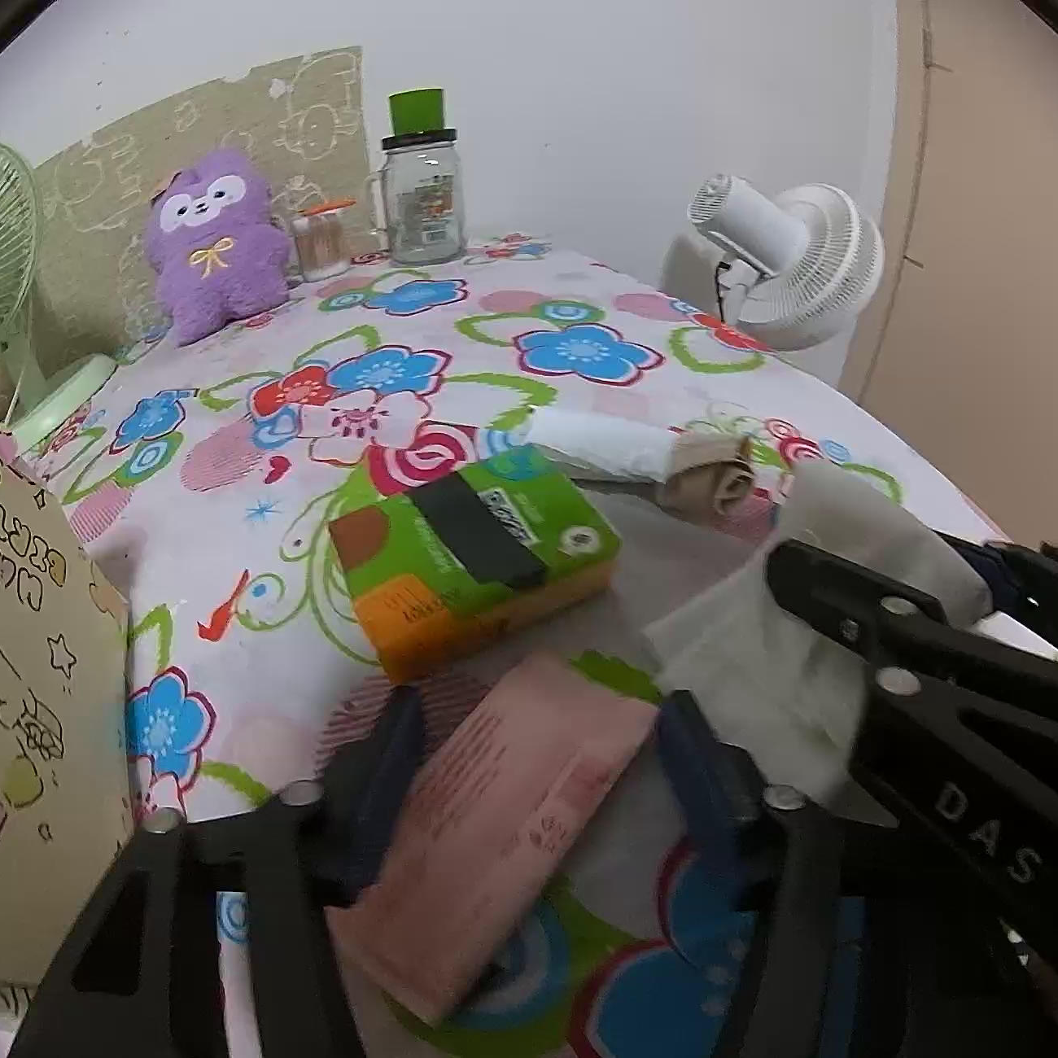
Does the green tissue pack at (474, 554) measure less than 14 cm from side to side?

Yes.

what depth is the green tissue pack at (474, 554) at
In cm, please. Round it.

Estimated at 13 cm.

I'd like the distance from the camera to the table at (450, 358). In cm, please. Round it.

Roughly 26 cm.

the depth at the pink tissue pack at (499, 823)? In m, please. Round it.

Close to 0.10 m.

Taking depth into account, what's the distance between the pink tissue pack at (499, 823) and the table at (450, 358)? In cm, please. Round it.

Approximately 24 cm.

